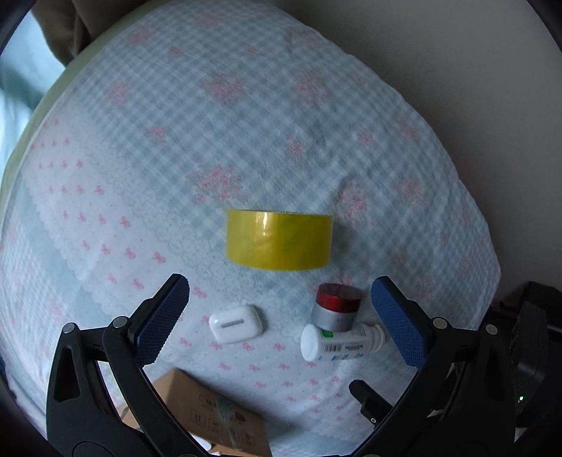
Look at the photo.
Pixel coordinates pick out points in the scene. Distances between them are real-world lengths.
Work out how far the point at (x=338, y=202) is from the point at (x=187, y=188). No need to be exact.
About 175 mm.
Which sits in front relative to the camera, the point at (x=218, y=339) or the point at (x=440, y=122)?
The point at (x=218, y=339).
Tell me how much more distant the point at (x=408, y=188) is than the point at (x=187, y=188). No need to be exact.
About 42 mm.
is the camera less than 100 mm away from the point at (x=389, y=236)
Reply YES or NO.
NO.
Range to the point at (x=338, y=202)? No need to be exact.
About 251 mm.
What's the camera's distance to the point at (x=222, y=59)? No need to be exact.
About 230 mm.
